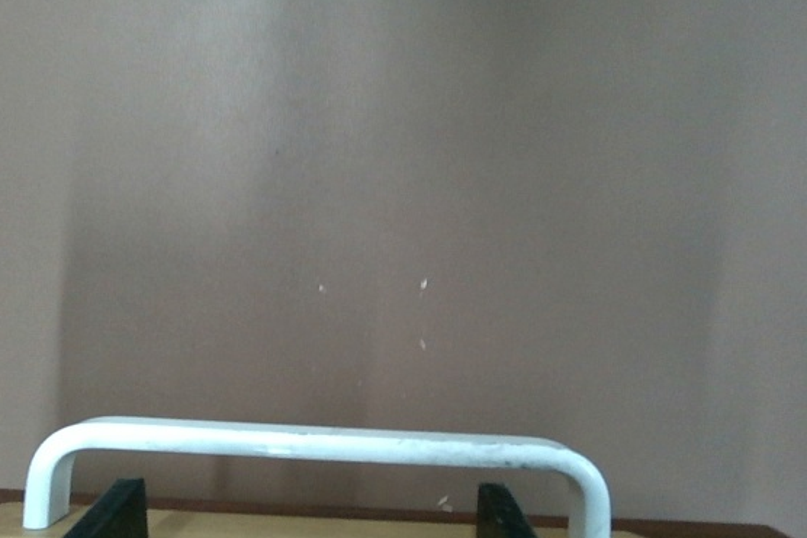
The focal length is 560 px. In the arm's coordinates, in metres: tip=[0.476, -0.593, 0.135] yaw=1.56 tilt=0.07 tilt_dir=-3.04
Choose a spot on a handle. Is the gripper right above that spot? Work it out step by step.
Handle: pixel (312, 444)
Where the gripper would land: (330, 408)
Error right in the picture ≈ 0.001 m
Error up in the picture ≈ 0.021 m (as if seen from straight overhead; perspective puts the point's pixel below the landing spot)
Picture right, in the arm's axes = (cos(yaw), sin(yaw)) = (cos(1.56), sin(1.56)) = (0.011, 1.000)
Picture up, in the arm's axes = (-sin(yaw), cos(yaw)) = (-1.000, 0.011)
Move = error right × picture right + error up × picture up = 0.001 × (0.011, 1.000) + 0.021 × (-1.000, 0.011) = (-0.021, 0.001) m
Goal = tip + move = (0.476, -0.593) + (-0.021, 0.001) = (0.455, -0.592) m
Length of the move = √((-0.021)² + 0.001²) = 0.021 m
Lined up (within 0.02 m)? 0.021 ≥ 0.02, so no
